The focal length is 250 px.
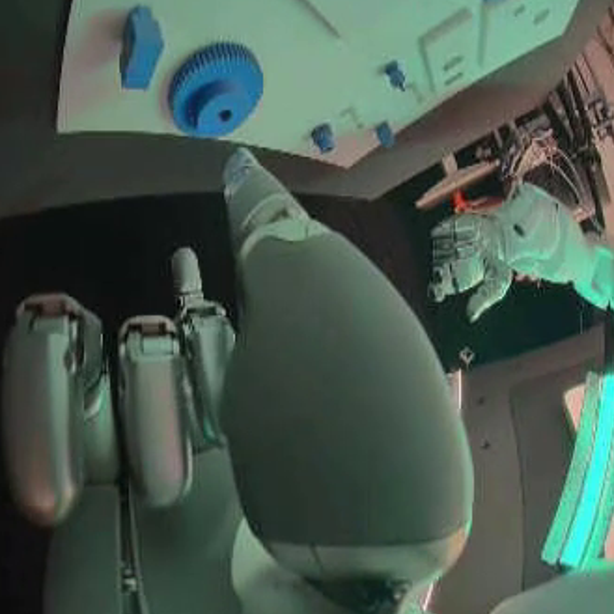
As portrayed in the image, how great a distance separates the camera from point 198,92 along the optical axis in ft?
0.37

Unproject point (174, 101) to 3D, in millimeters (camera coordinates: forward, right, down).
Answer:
(111, -72, -96)

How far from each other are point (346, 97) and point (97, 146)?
21.4 centimetres

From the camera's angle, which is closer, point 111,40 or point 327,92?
point 111,40

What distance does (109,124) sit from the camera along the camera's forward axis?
10.5 cm

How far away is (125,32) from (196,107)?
55 mm

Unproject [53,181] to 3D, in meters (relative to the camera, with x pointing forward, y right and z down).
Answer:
(0.109, -0.178, -0.073)

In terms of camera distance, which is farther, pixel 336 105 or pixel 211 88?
pixel 336 105

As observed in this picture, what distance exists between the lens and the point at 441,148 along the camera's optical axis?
1.722ft

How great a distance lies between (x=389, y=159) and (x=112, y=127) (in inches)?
18.62

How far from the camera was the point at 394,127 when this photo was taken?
31.7cm

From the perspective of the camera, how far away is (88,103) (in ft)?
0.27

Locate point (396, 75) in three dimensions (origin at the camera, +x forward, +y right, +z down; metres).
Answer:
(0.183, 0.087, -0.160)

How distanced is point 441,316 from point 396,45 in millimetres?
2878

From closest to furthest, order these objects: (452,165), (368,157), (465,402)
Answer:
1. (368,157)
2. (452,165)
3. (465,402)

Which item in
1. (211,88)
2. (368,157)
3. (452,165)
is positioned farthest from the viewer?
(452,165)

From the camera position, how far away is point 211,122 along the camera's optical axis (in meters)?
0.13

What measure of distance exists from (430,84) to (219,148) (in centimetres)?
24.5

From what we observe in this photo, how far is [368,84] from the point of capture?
201 mm

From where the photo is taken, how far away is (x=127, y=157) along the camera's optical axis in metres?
0.14

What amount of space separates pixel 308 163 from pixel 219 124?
213mm

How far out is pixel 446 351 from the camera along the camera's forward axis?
2679 mm

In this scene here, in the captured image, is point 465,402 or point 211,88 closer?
point 211,88
